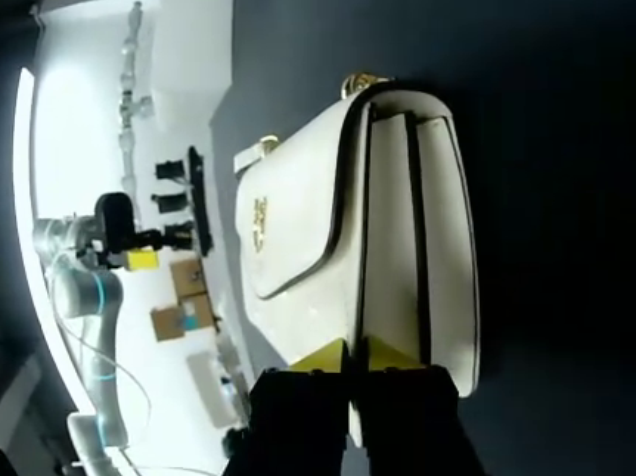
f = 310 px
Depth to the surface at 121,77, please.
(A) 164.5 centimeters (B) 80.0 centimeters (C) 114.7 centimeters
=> A
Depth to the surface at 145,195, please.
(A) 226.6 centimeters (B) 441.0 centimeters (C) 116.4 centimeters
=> A
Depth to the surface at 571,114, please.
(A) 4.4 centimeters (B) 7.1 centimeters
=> B
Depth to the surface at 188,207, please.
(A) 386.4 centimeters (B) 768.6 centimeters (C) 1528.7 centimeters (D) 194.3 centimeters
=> D
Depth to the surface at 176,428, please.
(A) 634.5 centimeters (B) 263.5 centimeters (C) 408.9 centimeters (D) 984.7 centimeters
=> B
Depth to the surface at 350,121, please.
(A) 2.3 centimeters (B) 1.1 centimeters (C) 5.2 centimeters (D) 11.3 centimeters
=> D
